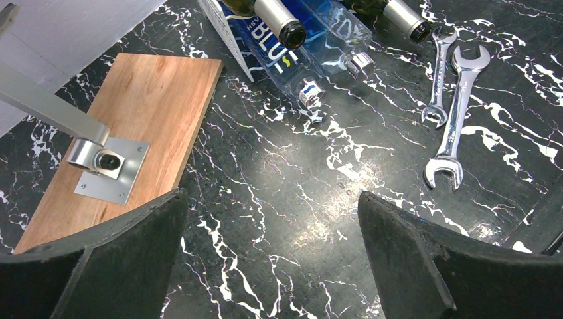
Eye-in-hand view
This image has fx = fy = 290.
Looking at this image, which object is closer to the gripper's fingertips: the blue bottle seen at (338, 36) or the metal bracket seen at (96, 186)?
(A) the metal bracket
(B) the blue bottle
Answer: B
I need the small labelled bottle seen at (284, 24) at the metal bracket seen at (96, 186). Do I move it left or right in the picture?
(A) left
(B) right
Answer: A
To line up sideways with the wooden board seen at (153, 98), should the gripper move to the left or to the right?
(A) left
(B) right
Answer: A
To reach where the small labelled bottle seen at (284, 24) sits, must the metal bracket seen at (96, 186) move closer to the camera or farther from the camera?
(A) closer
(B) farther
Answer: A
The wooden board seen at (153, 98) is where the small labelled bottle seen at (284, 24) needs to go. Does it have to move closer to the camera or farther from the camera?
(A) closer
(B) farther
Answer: B
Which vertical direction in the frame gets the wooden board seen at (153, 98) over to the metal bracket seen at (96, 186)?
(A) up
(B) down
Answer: B
